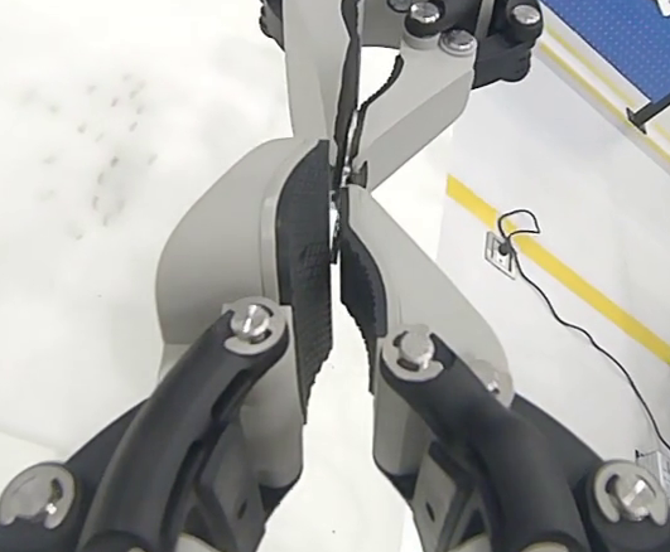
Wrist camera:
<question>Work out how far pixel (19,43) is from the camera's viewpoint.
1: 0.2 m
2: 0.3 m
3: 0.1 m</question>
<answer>2</answer>
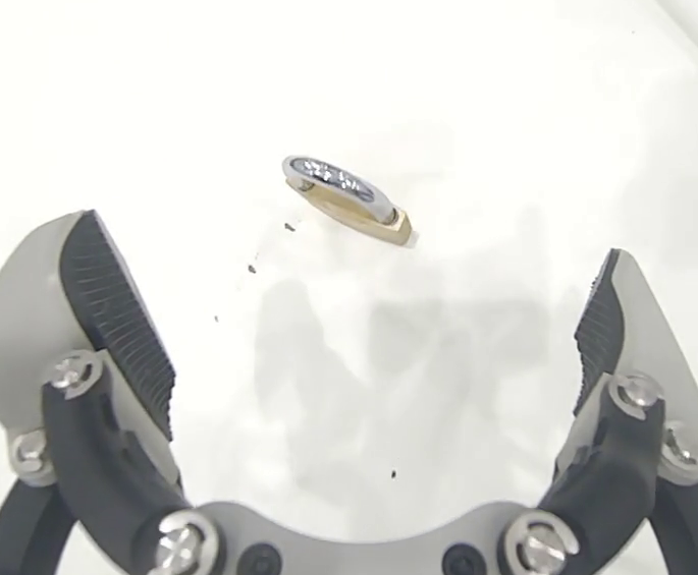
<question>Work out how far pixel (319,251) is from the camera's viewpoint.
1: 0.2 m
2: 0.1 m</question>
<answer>1</answer>
